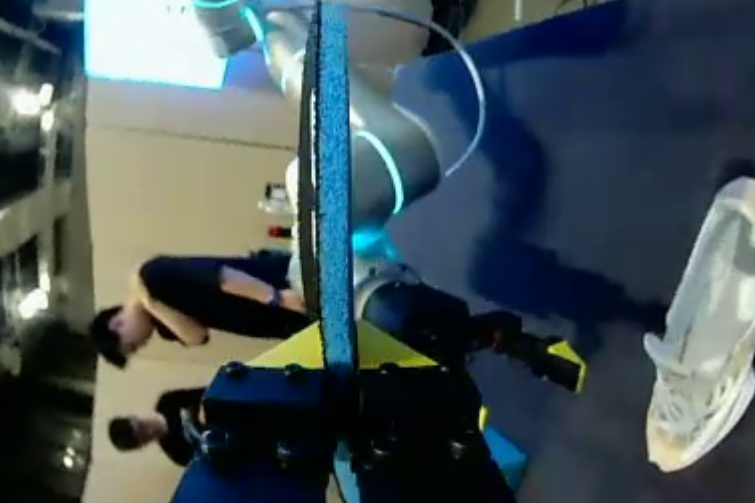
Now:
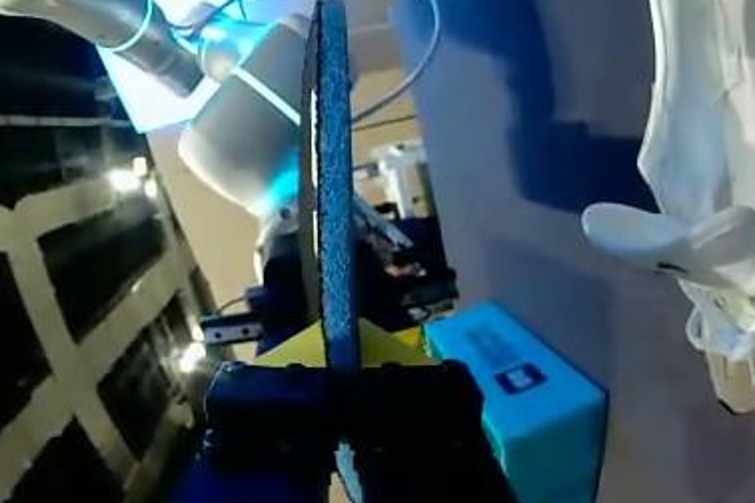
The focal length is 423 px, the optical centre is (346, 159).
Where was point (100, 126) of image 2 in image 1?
[24, 40]
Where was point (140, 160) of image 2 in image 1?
[48, 88]
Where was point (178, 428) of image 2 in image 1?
[4, 372]
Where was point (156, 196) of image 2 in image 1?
[49, 130]
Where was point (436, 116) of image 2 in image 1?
hidden
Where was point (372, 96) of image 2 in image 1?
hidden
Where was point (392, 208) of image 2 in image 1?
[292, 234]
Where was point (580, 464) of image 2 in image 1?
out of view
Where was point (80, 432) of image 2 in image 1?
out of view
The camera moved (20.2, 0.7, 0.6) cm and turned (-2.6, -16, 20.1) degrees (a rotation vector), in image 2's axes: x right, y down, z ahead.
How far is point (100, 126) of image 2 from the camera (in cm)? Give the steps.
In image 1: (24, 40)
Lens distortion: too large to triangulate
Estimated depth: about 503.4 cm
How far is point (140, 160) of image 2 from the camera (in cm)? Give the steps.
In image 1: (48, 88)
Lens distortion: too large to triangulate
Estimated depth: about 575.5 cm
